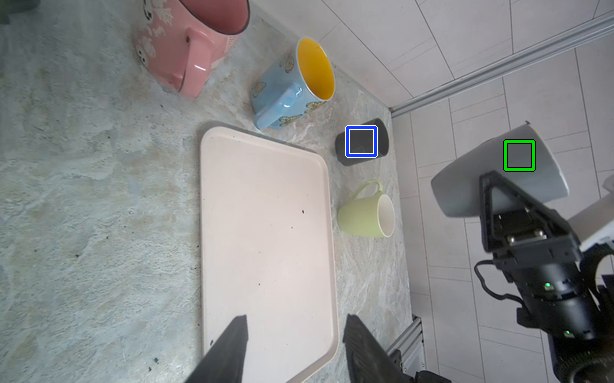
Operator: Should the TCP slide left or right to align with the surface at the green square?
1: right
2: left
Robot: 1
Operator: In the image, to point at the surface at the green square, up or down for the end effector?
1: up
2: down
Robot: 1
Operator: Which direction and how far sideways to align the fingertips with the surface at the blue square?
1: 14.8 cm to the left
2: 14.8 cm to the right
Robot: 2
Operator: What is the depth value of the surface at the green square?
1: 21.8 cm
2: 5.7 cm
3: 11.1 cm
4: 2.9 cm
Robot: 1
